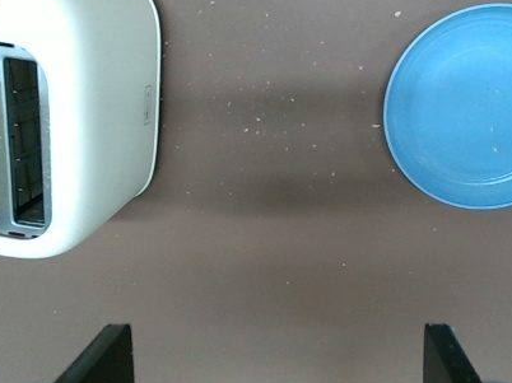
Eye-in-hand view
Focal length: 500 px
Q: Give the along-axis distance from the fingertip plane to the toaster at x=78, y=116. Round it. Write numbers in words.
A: Nineteen centimetres.
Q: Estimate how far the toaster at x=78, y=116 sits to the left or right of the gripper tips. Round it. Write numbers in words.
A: Left sixteen centimetres.
